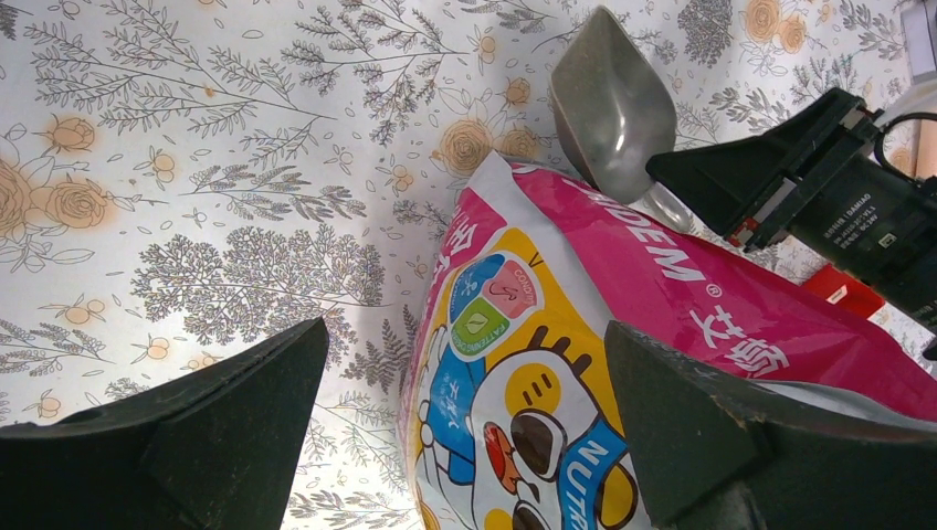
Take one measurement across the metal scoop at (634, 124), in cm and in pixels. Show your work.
Real span ≈ 8.0 cm
Endpoints: (575, 166), (671, 99)
Apparent span = √((671 − 575)² + (166 − 99)²) = 117 px
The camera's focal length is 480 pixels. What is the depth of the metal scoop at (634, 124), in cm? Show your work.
Depth = focal length × real span ÷ apparent span = 480 × 8.0 ÷ 117 = 32.8 cm
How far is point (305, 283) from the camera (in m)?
0.326
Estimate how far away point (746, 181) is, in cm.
30.0
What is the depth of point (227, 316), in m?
0.313
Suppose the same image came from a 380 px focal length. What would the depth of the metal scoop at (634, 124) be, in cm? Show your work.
Depth = focal length × real span ÷ apparent span = 380 × 8.0 ÷ 117 = 26.0 cm
